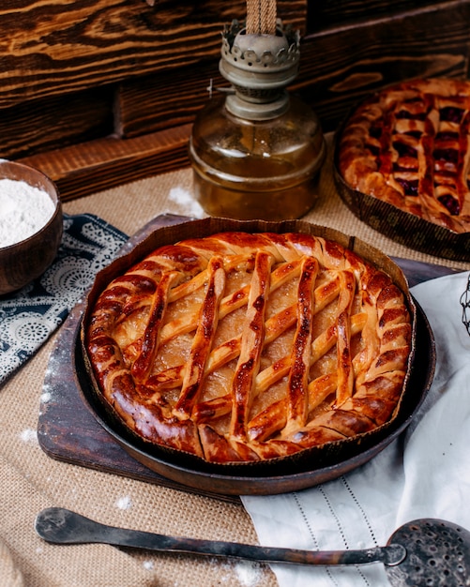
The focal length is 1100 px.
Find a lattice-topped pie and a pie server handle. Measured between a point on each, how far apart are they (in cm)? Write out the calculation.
Lattice-topped pie: at (251, 344), depth ~ 80.4 cm
Pie server handle: at (136, 538), depth ~ 73.9 cm
Gap across the image ~ 14.9 cm
Depth gap = 80.4 - 73.9 = 6.5 cm
Straight-line distance = sqrt(gap across the image**2 + depth gap**2) = sqrt(14.9**2 + 6.5**2) = 16.3 cm
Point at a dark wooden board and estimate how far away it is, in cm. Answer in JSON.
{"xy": [80, 423], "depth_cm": 81.0}
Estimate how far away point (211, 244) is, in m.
0.879
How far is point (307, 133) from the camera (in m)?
0.995
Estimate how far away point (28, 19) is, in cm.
97.6
